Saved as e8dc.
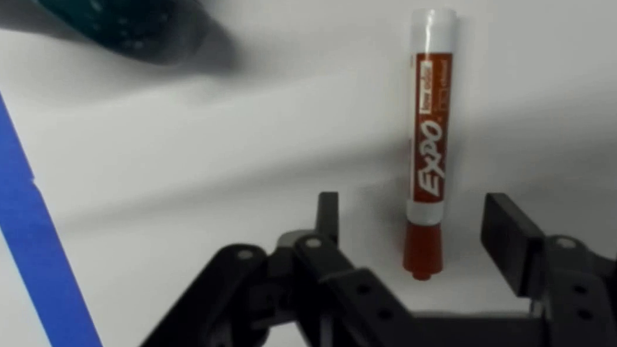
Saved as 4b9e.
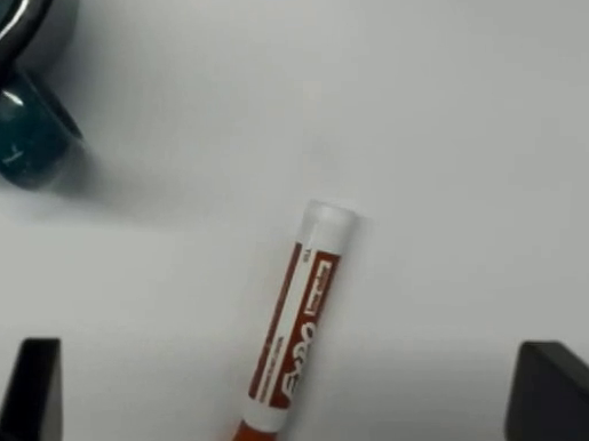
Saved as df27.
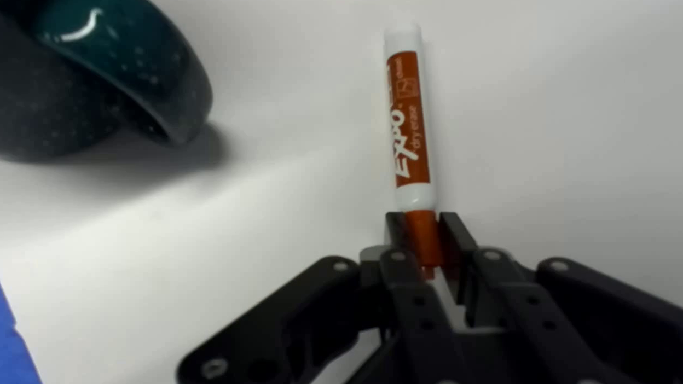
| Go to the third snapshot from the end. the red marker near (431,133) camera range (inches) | 7 |
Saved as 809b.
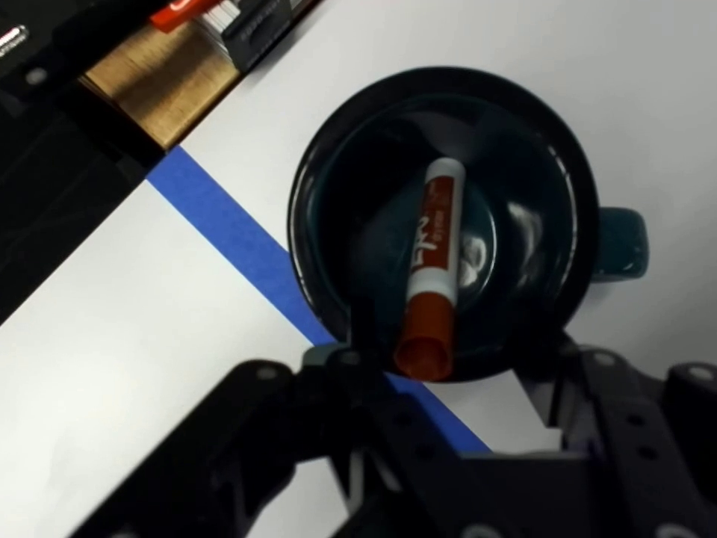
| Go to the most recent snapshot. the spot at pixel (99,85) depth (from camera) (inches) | 11 |
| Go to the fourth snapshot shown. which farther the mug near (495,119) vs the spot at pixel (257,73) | spot at pixel (257,73) |
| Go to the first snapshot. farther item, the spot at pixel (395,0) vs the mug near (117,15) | spot at pixel (395,0) |
